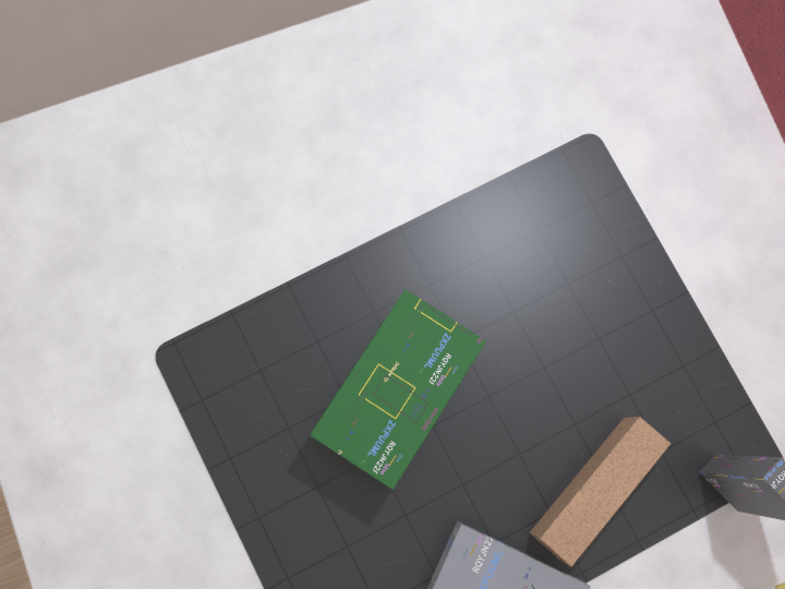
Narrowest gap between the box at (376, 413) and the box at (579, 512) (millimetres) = 124
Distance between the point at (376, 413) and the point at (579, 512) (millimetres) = 187
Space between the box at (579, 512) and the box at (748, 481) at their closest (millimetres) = 47
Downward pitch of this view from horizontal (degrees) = 80
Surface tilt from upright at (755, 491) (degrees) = 0
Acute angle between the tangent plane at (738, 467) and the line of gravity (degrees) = 0
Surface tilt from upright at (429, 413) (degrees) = 90
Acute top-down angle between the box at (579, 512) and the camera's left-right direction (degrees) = 49
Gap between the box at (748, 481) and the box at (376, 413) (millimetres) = 225
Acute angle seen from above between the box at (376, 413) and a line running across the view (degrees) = 57
